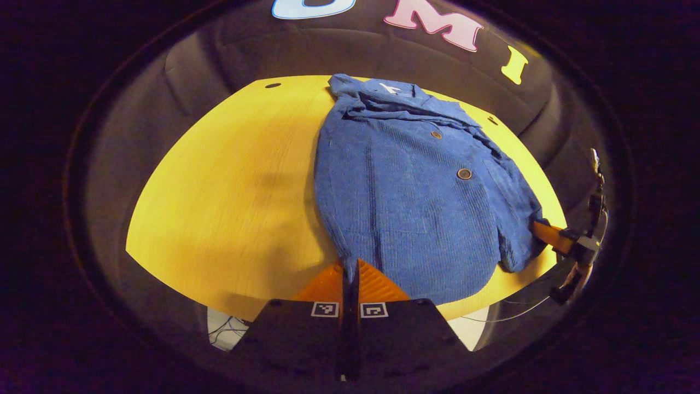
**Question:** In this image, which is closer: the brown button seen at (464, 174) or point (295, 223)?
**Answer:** point (295, 223)

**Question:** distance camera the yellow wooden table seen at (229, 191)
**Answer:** about 7.2 in

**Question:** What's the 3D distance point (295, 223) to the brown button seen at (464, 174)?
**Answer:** about 9.0 in

